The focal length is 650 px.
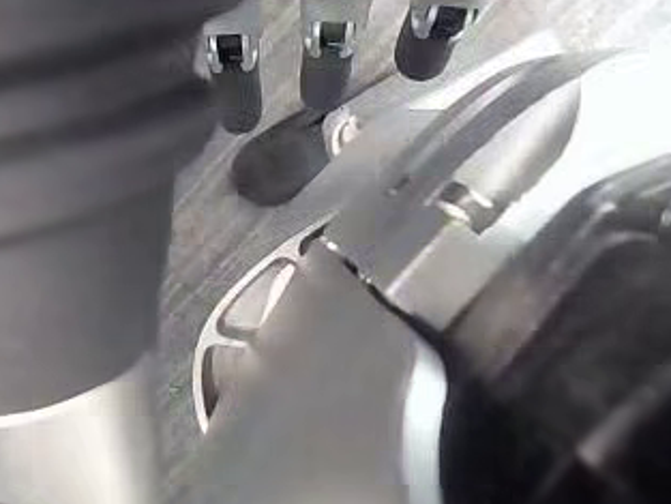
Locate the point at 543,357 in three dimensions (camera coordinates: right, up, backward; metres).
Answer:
(0.026, -0.013, -0.089)

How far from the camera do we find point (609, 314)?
90mm

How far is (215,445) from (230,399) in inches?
0.44

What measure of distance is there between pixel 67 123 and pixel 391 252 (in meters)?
0.071

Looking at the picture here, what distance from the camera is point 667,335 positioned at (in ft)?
0.282

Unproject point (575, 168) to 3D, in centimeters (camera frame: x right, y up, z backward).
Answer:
(3.6, 1.3, -10.6)

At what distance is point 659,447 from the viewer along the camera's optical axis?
0.114 m

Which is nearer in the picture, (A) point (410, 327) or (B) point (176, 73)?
(B) point (176, 73)

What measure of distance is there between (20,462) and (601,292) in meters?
0.073

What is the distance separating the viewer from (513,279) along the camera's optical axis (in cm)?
9.7

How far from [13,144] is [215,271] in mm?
557

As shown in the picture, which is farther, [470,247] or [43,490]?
[470,247]

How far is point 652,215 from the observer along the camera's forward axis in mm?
97

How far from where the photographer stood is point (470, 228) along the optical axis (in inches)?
4.09

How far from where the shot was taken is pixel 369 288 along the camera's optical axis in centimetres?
10.2

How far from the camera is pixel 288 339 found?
0.330ft

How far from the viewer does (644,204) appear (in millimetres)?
99

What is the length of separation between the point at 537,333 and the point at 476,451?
0.056 feet

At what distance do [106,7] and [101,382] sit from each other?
30 mm

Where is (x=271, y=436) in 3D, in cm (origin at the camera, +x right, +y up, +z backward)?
(-0.8, -2.1, -7.7)

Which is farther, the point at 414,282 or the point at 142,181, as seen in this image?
the point at 414,282
